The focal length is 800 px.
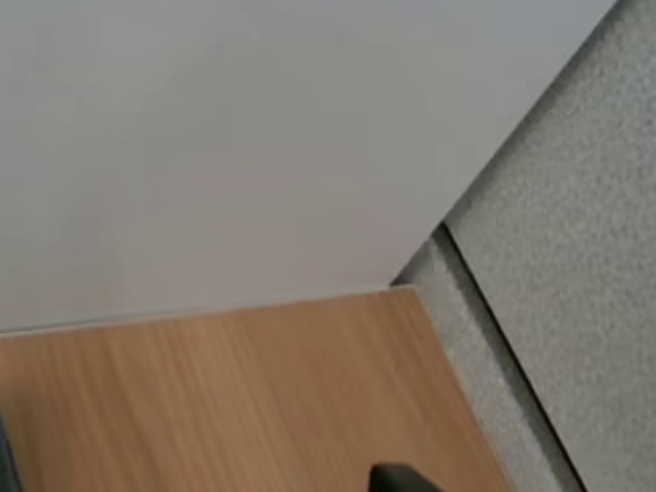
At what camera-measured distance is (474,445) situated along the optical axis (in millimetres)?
366

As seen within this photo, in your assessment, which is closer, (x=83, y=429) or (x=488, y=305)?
(x=83, y=429)

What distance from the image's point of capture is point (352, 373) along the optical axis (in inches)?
14.23

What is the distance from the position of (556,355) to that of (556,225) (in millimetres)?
56

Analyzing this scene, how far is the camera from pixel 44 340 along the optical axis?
1.011 feet

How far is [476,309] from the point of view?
1.247 ft

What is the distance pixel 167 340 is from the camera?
33.2cm

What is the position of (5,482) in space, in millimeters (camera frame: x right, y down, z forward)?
(-116, 86, 273)

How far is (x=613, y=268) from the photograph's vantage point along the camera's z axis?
32.0cm

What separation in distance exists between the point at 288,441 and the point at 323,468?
0.059 feet

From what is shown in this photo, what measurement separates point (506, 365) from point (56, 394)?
0.199 meters

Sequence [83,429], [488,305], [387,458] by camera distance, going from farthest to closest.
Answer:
[488,305]
[387,458]
[83,429]

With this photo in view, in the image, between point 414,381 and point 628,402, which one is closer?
point 628,402

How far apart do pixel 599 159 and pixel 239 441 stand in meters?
0.179

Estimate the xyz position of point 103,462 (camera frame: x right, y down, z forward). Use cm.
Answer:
(-8.5, 8.2, 29.3)

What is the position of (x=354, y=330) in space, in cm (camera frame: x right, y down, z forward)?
(1.2, 4.0, 37.4)

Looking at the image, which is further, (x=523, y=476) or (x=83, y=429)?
(x=523, y=476)

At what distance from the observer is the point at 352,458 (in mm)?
337

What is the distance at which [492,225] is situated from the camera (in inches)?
14.52

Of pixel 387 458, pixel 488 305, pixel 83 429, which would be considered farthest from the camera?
pixel 488 305

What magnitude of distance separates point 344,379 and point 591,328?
0.105 metres

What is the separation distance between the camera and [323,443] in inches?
13.21

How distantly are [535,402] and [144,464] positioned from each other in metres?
0.176
